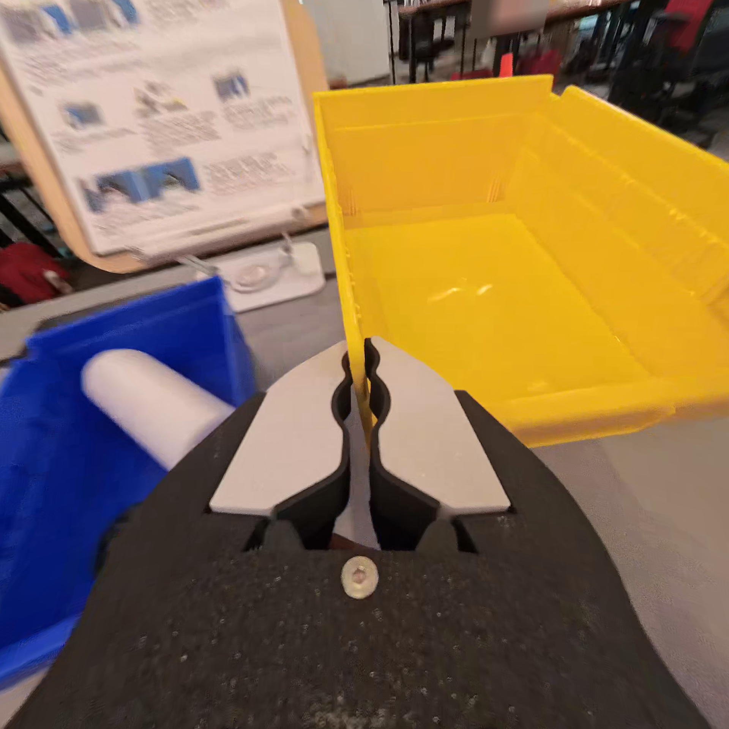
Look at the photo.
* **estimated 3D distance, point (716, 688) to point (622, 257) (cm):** 26.3
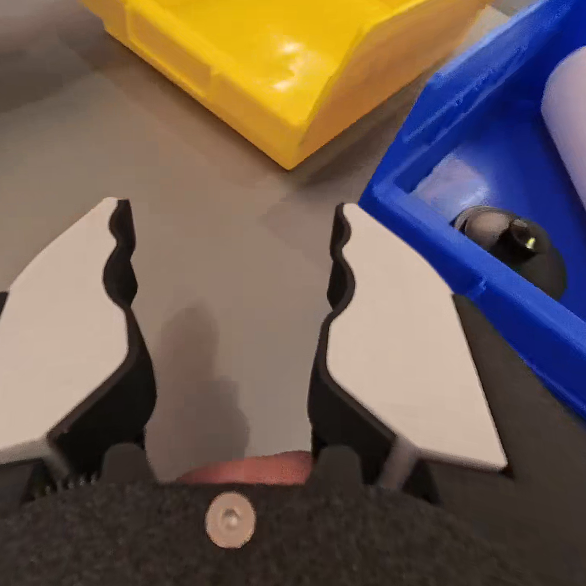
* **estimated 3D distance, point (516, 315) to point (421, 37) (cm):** 16.5
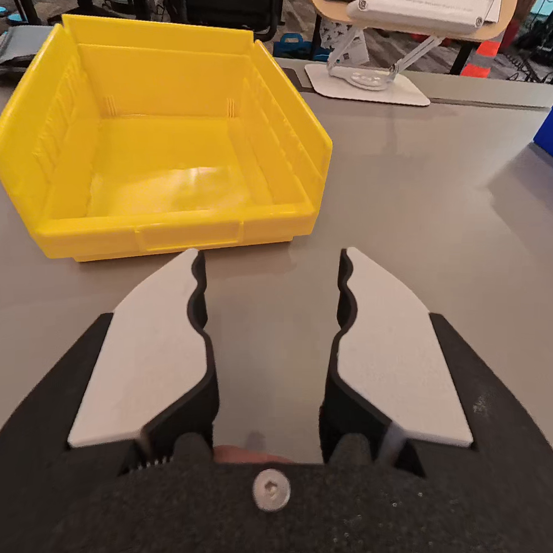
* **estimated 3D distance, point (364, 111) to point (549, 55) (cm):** 499.0
